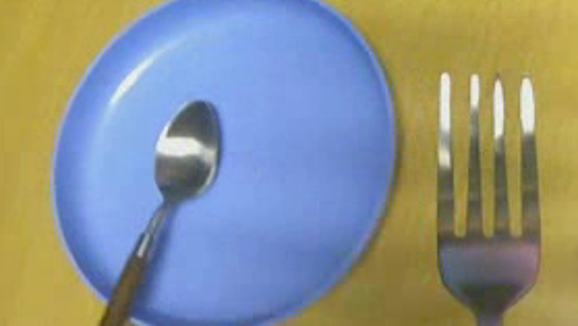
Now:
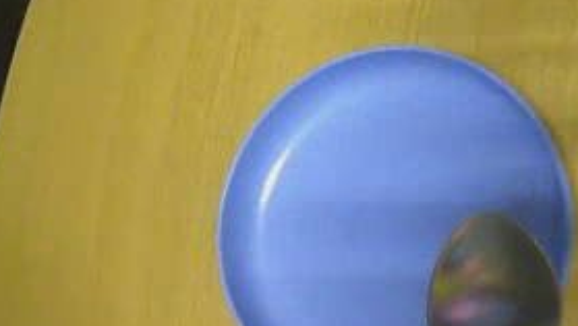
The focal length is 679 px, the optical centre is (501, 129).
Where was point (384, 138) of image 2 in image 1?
[234, 73]
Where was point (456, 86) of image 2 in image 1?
[316, 31]
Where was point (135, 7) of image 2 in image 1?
out of view
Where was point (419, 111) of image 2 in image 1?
[275, 48]
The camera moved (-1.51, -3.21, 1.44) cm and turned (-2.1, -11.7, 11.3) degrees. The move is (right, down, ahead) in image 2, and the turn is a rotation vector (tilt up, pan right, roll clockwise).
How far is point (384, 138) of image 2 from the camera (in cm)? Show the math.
In image 1: (234, 73)
Lens distortion: too large to triangulate
Depth ≈ 36.9 cm
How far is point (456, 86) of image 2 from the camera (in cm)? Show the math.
In image 1: (316, 31)
Lens distortion: too large to triangulate
Depth ≈ 35.6 cm
